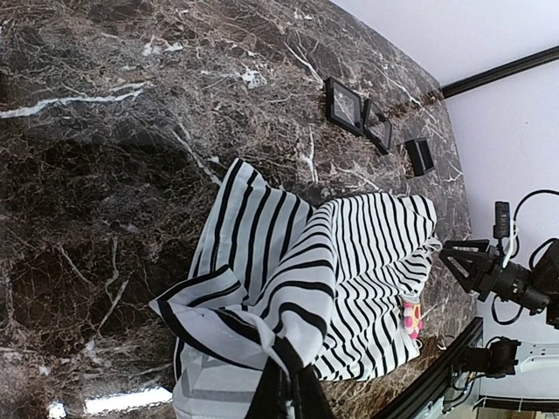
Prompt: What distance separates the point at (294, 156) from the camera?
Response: approximately 33.1 centimetres

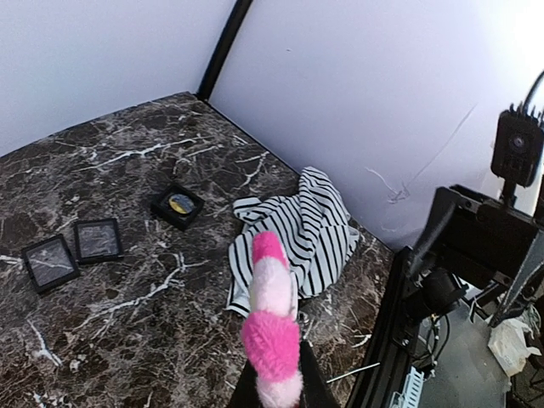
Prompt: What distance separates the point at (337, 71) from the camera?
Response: approximately 62.0 centimetres

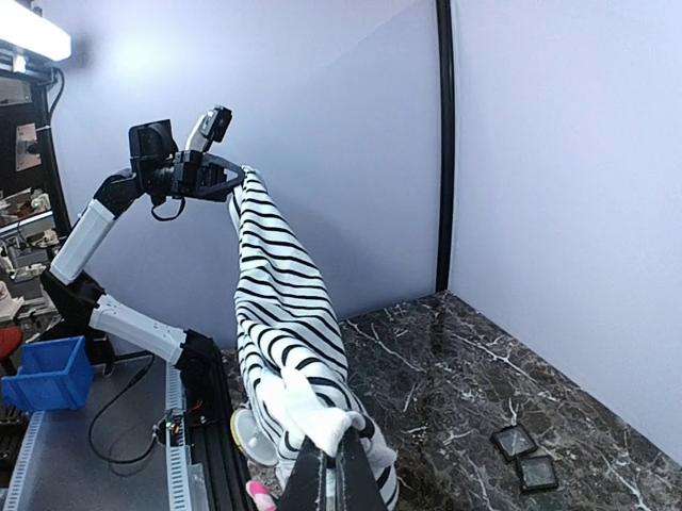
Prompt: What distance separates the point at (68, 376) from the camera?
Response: approximately 63.0 centimetres

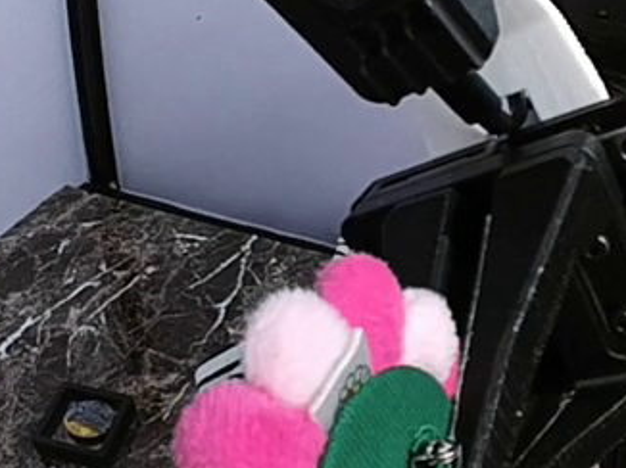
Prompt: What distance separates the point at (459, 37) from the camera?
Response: approximately 12.6 centimetres

